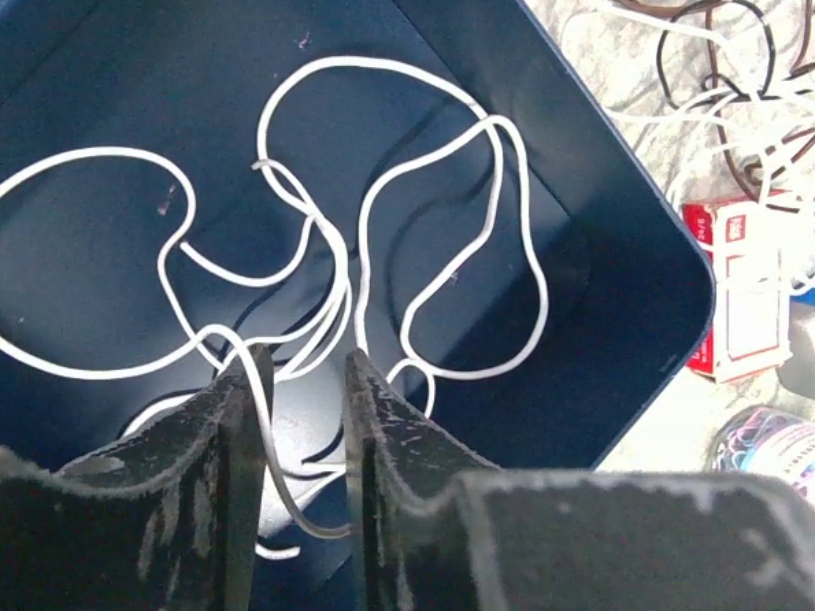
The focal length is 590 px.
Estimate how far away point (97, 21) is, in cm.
16.4
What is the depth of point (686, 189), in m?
0.228
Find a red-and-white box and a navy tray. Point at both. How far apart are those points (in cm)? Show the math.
Red-and-white box: at (741, 350), depth ≈ 23.1 cm
Navy tray: at (137, 48), depth ≈ 16.9 cm
Difference in the image plane ≈ 23.7 cm
Depth difference = 23.1 - 16.9 = 6.2 cm
Total distance = √(difference in the image plane² + depth difference²) = √(23.7² + 6.2²) = 24.5 cm
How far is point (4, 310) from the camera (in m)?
0.174
